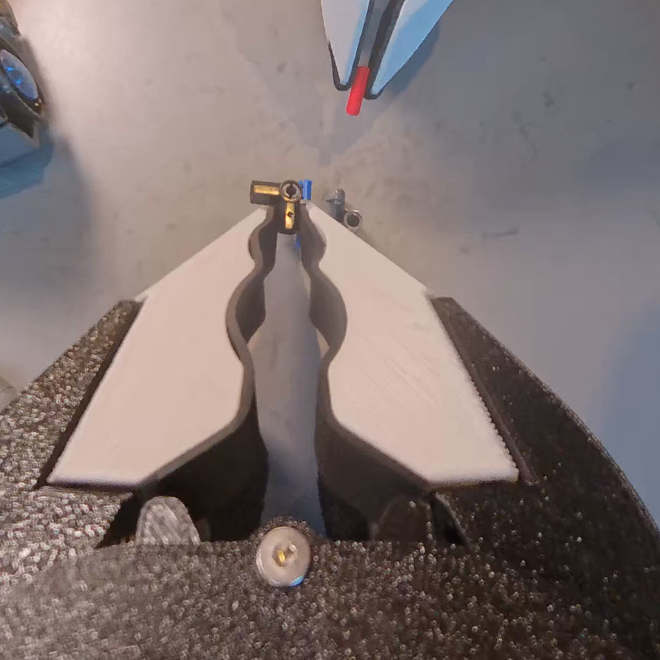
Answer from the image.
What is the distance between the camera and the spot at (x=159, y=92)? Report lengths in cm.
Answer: Looks like 16.7 cm.
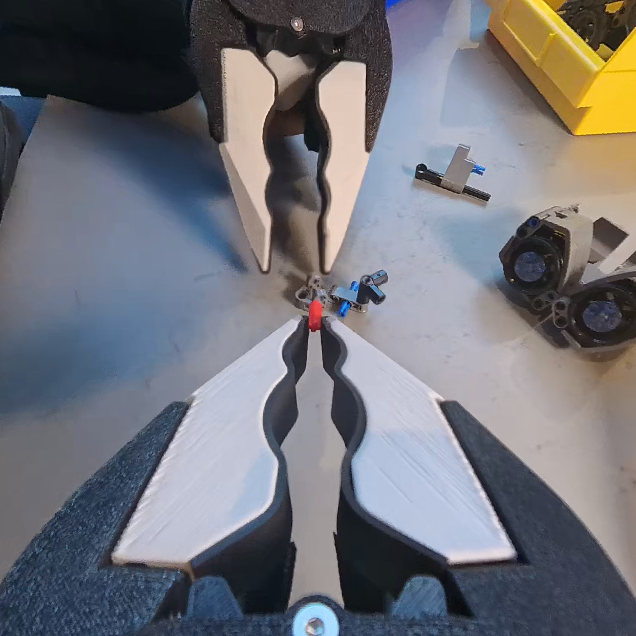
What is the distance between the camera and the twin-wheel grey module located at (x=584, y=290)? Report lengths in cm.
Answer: Looks like 21.0 cm.
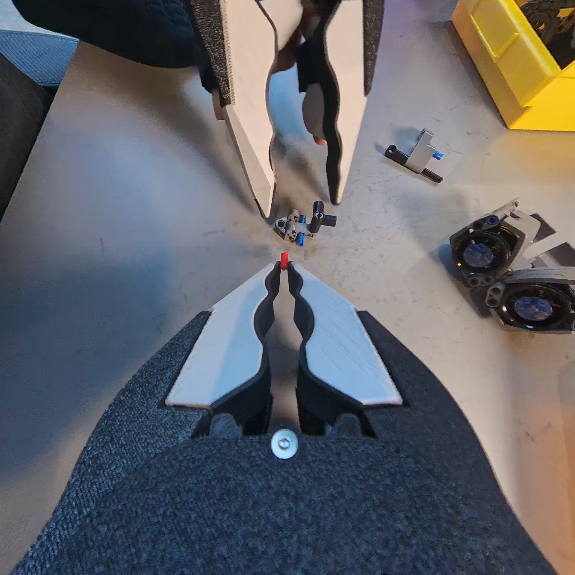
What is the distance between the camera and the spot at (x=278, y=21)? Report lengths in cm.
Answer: Looks like 13.1 cm.
